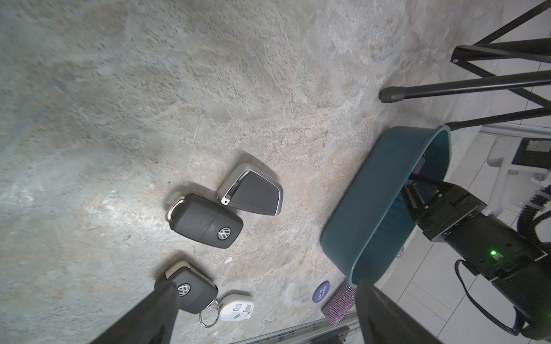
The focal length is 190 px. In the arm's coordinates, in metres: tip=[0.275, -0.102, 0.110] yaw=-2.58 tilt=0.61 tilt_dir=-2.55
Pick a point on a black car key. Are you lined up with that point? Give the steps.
Black car key: at (198, 218)
Going straight down, the gripper lands at: (209, 207)
Error right in the image ≈ -0.010 m
Error up in the image ≈ -0.007 m
Image right, in the arm's axes = (cos(yaw), sin(yaw)) = (cos(-2.58), sin(-2.58)) = (-0.846, -0.533)
Image up, in the arm's axes = (-sin(yaw), cos(yaw)) = (0.533, -0.846)
Move = error right × image right + error up × image up = -0.010 × (-0.846, -0.533) + (-0.007) × (0.533, -0.846) = (0.005, 0.011) m
Target = tip + move = (0.275, -0.102) + (0.005, 0.011) = (0.280, -0.091) m
Length of the move = √(0.005² + 0.011²) = 0.012 m
Lined up (within 0.02 m)? 0.012 < 0.02, so yes
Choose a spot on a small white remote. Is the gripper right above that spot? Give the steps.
Small white remote: at (236, 305)
Going straight down, the gripper lands at: (209, 207)
Error right in the image ≈ 0.016 m
Error up in the image ≈ -0.139 m
Image right, in the arm's axes = (cos(yaw), sin(yaw)) = (cos(-2.58), sin(-2.58)) = (-0.846, -0.533)
Image up, in the arm's axes = (-sin(yaw), cos(yaw)) = (0.533, -0.846)
Move = error right × image right + error up × image up = 0.016 × (-0.846, -0.533) + (-0.139) × (0.533, -0.846) = (-0.088, 0.109) m
Target = tip + move = (0.275, -0.102) + (-0.088, 0.109) = (0.187, 0.007) m
Length of the move = √((-0.088)² + 0.109²) = 0.140 m
Lined up (within 0.02 m)? 0.140 ≥ 0.02, so no
